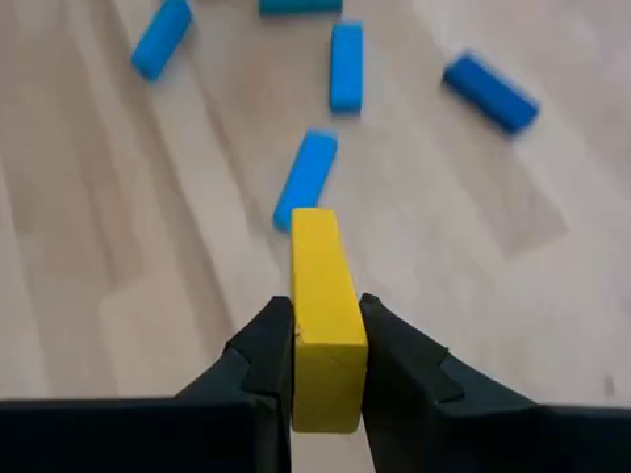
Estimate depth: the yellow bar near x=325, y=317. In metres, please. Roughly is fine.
I'd estimate 0.09 metres.
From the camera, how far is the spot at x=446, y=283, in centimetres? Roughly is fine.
29 centimetres or so.
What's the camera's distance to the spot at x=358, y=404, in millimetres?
The depth is 87 millimetres.
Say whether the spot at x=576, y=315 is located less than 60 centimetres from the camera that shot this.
yes
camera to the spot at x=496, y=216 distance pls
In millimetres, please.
307 millimetres, roughly.
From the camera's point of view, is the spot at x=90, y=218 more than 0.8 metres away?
no
